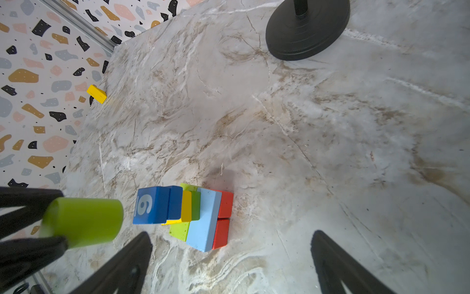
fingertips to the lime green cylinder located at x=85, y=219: 9.3 centimeters
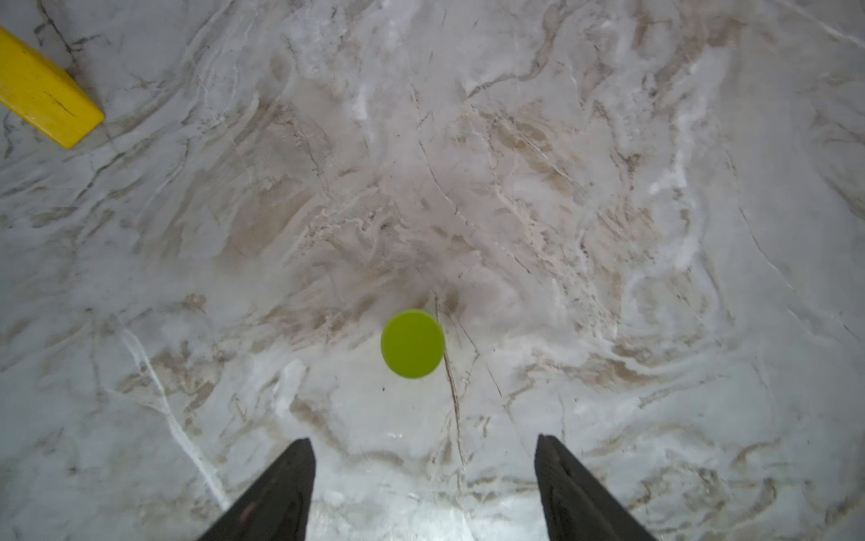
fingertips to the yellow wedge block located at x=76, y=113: 26.4 centimeters
